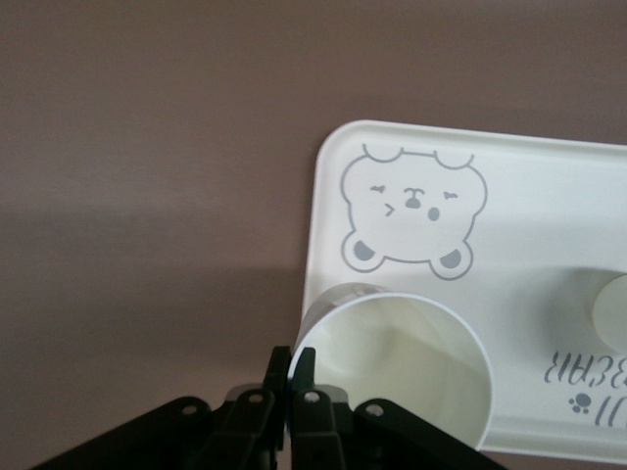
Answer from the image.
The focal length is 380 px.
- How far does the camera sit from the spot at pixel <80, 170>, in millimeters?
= 271
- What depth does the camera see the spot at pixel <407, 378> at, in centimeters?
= 21.0
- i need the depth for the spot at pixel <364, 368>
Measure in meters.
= 0.225
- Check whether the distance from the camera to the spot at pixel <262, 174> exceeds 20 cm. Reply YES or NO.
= YES
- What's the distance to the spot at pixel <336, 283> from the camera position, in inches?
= 10.7
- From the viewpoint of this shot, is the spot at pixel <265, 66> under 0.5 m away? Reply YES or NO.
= YES
